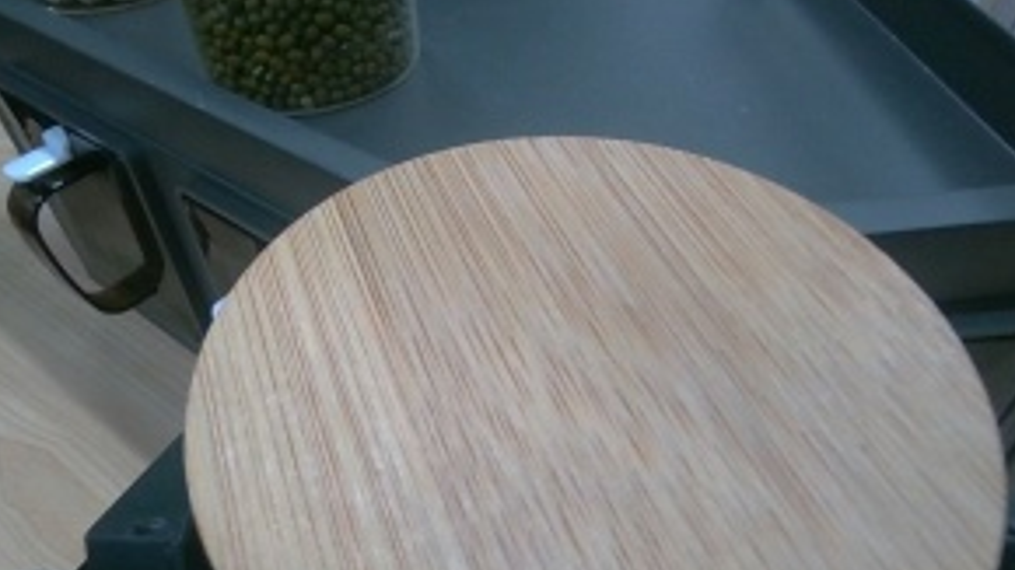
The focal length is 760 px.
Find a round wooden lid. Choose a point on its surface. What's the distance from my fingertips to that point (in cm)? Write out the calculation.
Where the fingertips would meet: at (534, 436), depth ≈ 11.2 cm
Round wooden lid: at (593, 463), depth ≈ 6.7 cm
Ahead = object depth - fingertip depth = 6.7 - 11.2 = -4.5 cm
Right of the fingertips ≈ 0.2 cm
Down from the fingertips ≈ 0.0 cm
Distance = sqrt(ahead^2 + right^2 + down^2) = sqrt((-4.5)^2 + 0.2^2 + 0.0^2) = 4.5 cm
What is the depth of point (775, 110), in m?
0.20
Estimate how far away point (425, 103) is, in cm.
20.7
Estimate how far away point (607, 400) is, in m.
0.07
